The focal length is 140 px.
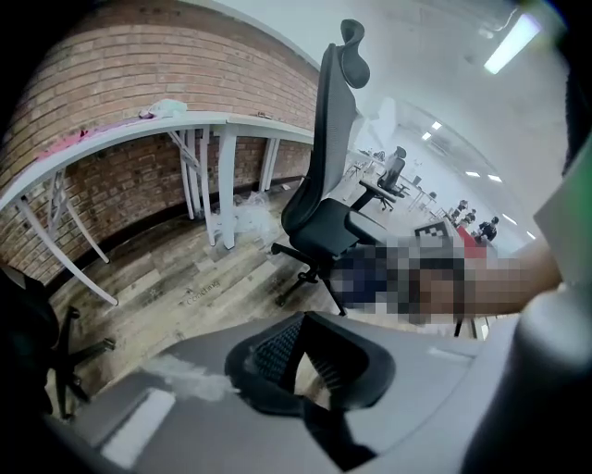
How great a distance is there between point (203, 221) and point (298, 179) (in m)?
1.521

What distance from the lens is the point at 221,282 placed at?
715mm

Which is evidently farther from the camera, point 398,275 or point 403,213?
point 403,213

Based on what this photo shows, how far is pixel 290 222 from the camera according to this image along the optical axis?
1.618 feet

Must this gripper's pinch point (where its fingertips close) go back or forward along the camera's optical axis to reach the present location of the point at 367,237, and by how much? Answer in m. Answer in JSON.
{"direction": "forward", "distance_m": 0.194}

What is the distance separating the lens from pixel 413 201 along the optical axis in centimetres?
366.7

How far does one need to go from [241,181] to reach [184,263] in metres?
0.925

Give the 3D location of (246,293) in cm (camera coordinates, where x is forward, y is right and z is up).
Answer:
(72.6, -30.8, -28.0)

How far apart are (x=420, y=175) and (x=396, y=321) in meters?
4.753

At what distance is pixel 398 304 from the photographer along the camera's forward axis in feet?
0.577

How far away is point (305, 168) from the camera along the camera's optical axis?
1993mm

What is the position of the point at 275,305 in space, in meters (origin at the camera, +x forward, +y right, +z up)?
(0.740, -0.149, -0.343)

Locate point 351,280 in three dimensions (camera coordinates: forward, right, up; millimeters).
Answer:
(272, 101, -76)

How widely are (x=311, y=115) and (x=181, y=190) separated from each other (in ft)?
5.191

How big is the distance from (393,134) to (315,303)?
5583 mm

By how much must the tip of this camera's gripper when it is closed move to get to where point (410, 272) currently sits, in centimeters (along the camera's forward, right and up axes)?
(6.2, 15.1, 1.2)

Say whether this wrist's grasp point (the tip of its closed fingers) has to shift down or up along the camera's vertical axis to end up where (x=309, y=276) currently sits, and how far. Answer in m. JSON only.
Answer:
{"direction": "down", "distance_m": 0.087}

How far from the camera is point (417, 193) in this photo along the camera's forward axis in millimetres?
3443

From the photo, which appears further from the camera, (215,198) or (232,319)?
(215,198)

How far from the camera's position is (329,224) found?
0.609m

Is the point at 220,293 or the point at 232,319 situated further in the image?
the point at 220,293

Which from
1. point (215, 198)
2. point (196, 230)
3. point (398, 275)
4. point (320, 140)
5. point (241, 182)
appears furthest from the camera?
point (241, 182)

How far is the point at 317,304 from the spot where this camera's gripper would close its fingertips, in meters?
0.786

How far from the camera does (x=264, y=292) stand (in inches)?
30.23

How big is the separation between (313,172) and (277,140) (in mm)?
1140

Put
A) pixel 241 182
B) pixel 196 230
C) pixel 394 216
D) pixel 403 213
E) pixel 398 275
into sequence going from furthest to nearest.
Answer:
pixel 403 213
pixel 394 216
pixel 241 182
pixel 196 230
pixel 398 275

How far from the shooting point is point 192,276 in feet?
2.200
